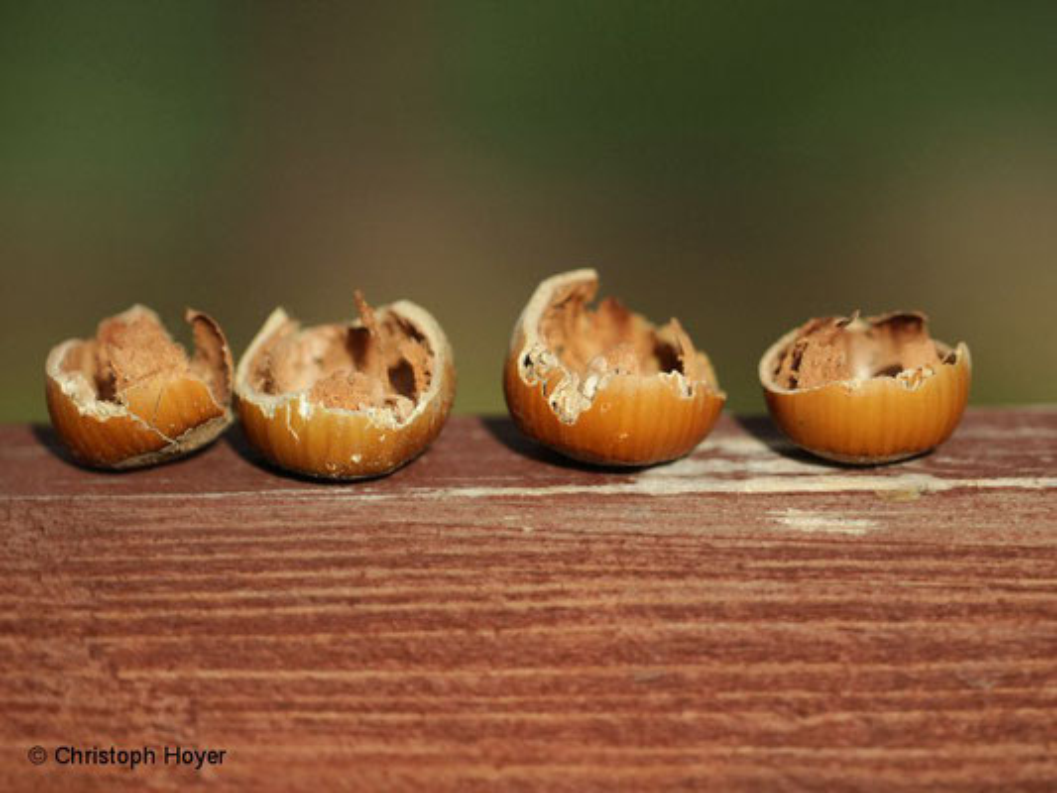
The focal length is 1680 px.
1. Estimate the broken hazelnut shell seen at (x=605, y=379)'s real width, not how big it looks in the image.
1.7 centimetres
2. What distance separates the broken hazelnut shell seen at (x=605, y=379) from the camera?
12.8 centimetres
